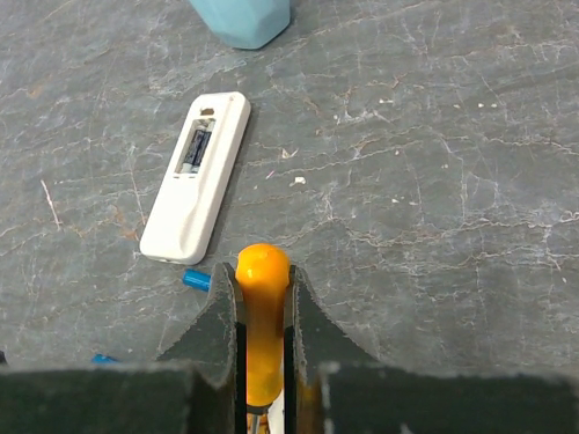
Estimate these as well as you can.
Work out which of point column 427, row 129 and point column 165, row 17 is closer to the camera. Return JSON. Answer: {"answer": "point column 427, row 129"}
Point column 199, row 341 — depth (inches)? Roughly is fine. Return JSON. Answer: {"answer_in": 4}
Where along the depth axis is point column 473, row 50, counting from the camera (inches)? Roughly is fine. Return JSON. Answer: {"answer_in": 11}
Who's closer to the camera, point column 322, row 16 or point column 401, row 337? Return JSON. Answer: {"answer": "point column 401, row 337"}
